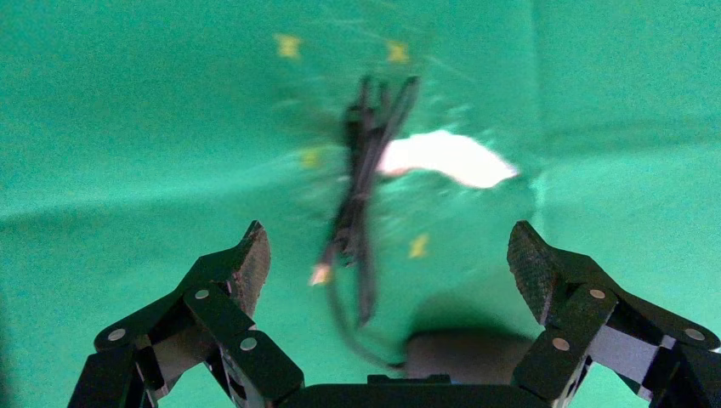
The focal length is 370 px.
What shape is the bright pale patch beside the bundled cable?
It is a curved, elongated shape that tapers toward its right end.
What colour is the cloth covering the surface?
The cloth is green.
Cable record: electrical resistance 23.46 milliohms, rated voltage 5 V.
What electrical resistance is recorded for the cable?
23.46 milliohms
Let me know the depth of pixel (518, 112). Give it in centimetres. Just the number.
24.7
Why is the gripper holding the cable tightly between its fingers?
The gripper isn't holding the cable; its fingers are open and apart.
